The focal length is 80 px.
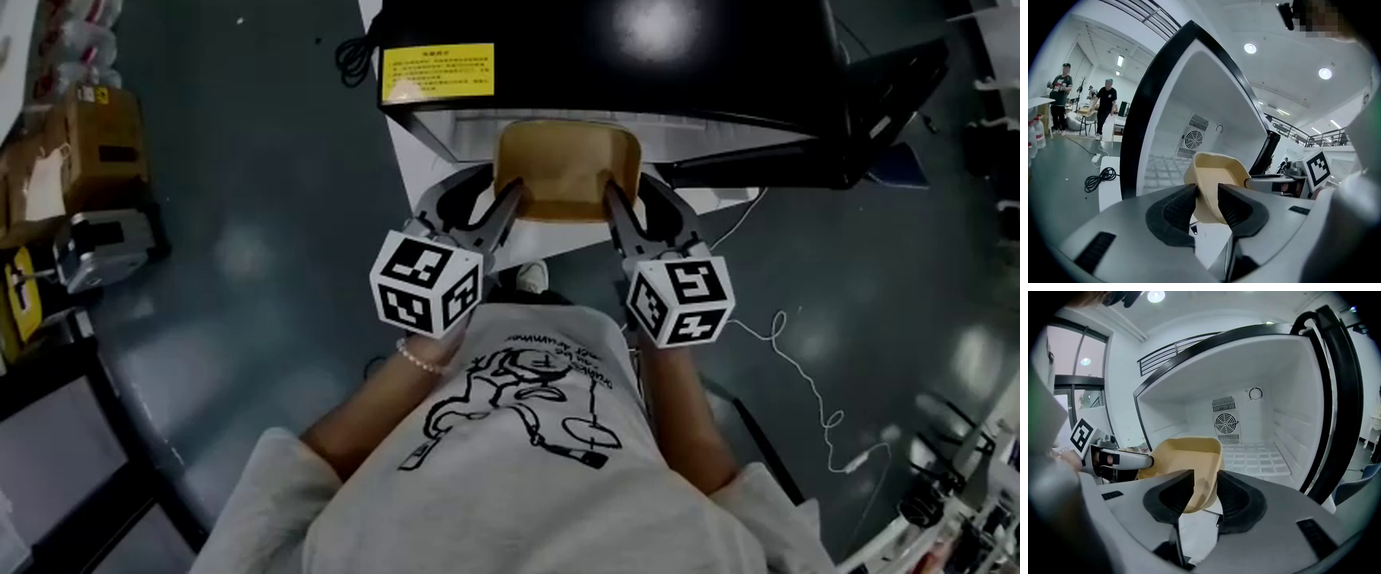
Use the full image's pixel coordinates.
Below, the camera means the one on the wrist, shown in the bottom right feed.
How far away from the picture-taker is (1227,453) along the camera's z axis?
0.273 metres

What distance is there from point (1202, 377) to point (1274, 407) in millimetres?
229

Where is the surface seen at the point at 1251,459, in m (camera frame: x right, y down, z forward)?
(0.135, 0.082, 0.214)

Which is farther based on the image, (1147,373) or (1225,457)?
(1147,373)

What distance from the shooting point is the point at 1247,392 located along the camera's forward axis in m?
0.257

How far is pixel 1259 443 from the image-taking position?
28.7 centimetres

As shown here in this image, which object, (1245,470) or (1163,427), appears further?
(1163,427)

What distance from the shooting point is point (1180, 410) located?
35.1 cm

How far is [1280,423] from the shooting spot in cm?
18.1

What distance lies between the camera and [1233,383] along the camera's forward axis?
0.251m

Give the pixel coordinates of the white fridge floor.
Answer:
(1254, 451)

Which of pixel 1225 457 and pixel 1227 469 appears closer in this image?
pixel 1227 469

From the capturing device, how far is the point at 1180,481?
0.075 meters

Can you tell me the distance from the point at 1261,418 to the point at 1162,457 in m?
0.333

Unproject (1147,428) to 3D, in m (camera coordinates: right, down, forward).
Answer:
(-0.170, -0.005, 0.225)

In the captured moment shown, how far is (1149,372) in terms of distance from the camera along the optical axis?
234.9cm

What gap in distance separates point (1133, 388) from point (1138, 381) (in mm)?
439

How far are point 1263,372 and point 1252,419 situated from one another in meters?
0.163
